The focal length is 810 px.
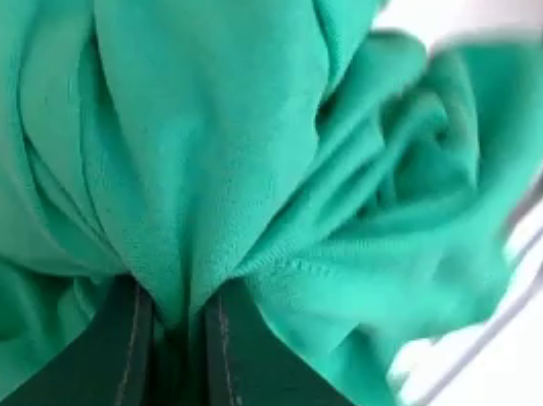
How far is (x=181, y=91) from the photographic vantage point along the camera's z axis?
14.2cm

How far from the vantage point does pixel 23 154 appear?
6.01 inches

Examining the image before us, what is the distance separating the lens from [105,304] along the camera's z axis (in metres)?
0.117

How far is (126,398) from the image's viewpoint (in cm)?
8.4

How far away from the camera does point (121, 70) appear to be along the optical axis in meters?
0.142

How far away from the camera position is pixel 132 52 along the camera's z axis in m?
0.143

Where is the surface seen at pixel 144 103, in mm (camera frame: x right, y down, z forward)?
(-23, -18, 141)

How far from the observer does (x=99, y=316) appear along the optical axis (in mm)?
111

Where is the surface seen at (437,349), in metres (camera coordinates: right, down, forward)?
(0.077, 0.068, 0.386)

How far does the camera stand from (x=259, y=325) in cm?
11.0

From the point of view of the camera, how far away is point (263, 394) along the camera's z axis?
0.086 meters
